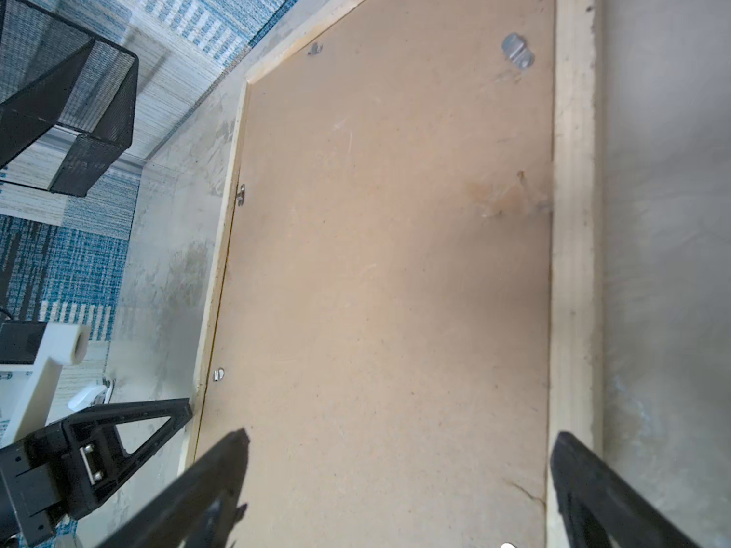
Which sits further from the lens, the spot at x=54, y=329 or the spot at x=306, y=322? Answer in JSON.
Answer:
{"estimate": "spot at x=54, y=329"}
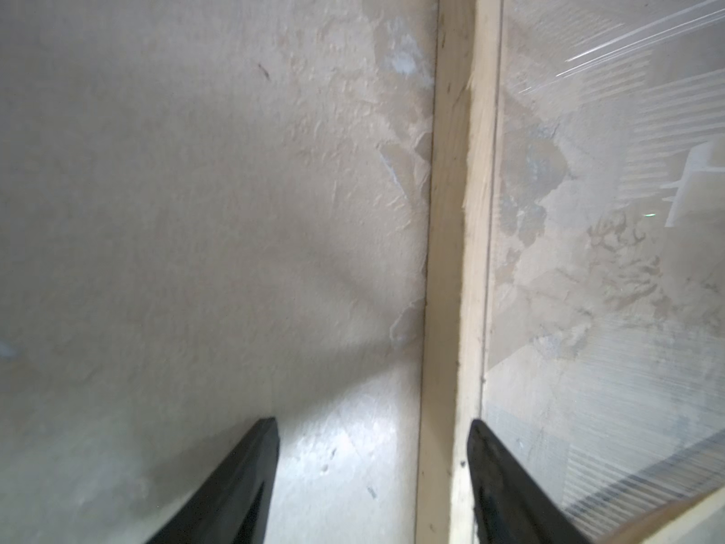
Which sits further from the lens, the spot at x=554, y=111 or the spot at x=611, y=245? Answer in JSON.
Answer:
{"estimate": "spot at x=611, y=245"}
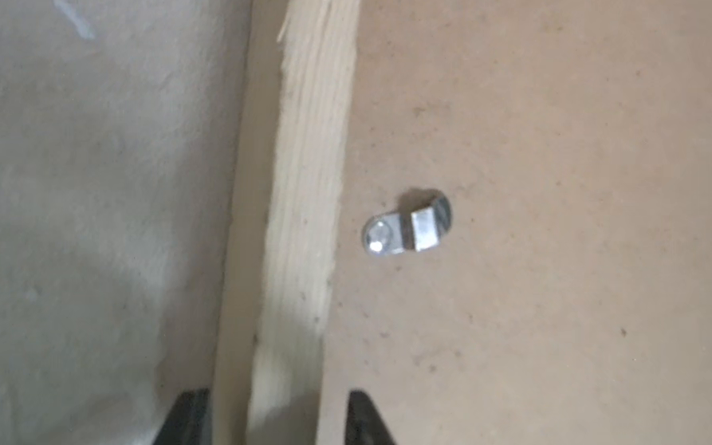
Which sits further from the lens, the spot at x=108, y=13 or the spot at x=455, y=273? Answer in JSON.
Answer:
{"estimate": "spot at x=455, y=273"}
